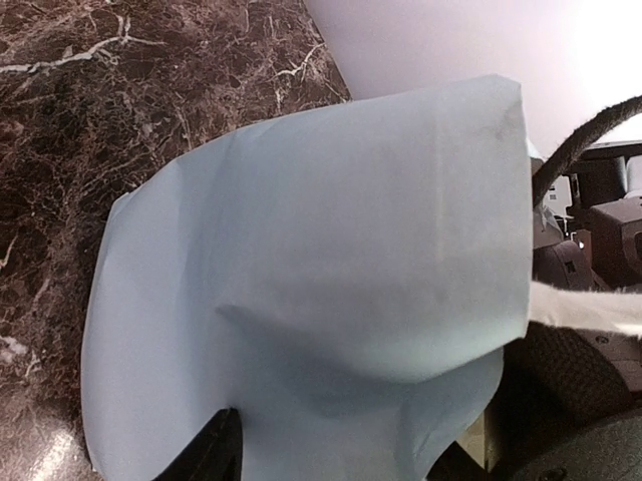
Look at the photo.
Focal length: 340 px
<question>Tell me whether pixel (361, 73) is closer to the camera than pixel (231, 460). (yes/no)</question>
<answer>no</answer>
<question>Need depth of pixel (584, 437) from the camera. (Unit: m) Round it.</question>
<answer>0.04 meters</answer>
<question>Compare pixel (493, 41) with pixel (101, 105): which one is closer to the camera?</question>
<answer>pixel (101, 105)</answer>
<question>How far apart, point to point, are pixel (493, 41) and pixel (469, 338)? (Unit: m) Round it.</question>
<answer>0.65 meters</answer>
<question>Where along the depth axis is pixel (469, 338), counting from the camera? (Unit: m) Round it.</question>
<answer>0.07 meters</answer>
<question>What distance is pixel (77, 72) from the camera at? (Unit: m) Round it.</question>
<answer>0.20 meters</answer>
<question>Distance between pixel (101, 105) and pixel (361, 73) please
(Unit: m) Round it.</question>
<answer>0.54 meters</answer>
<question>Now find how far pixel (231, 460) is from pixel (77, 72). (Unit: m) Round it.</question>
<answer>0.27 meters</answer>
